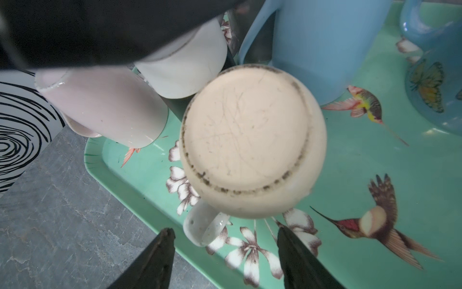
How far should I advance the hand so its fingertips are level with the green tray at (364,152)?
a: 2.3 centimetres b: 3.9 centimetres c: 6.5 centimetres
Answer: c
Would the white mug at (186,63) remain out ahead of the end effector after it moves 2.5 centimetres forward?
a: Yes b: No
Answer: a
Is the green tray leftwards compared to the claw?
a: No b: Yes
Answer: a
